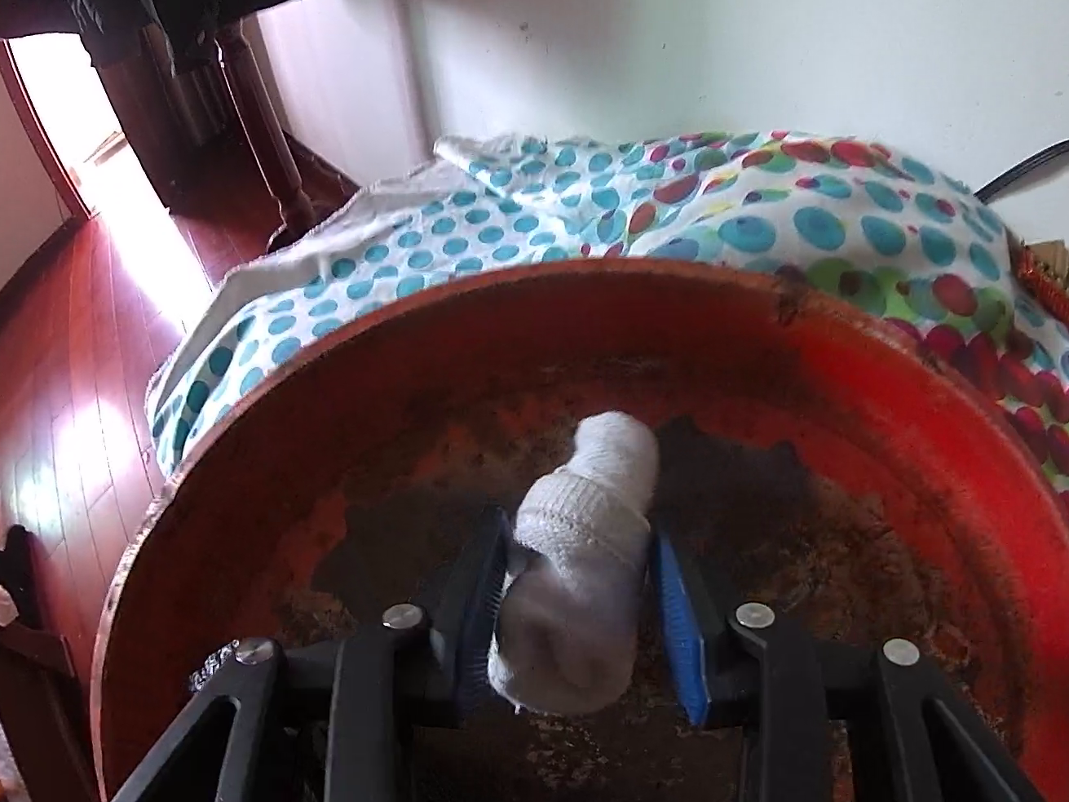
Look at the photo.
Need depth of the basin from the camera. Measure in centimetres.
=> 14.2 cm
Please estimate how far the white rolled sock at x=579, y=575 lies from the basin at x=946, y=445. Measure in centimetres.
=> 13.8 cm
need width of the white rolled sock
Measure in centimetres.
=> 2.9 cm
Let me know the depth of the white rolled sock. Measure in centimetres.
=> 10.1 cm
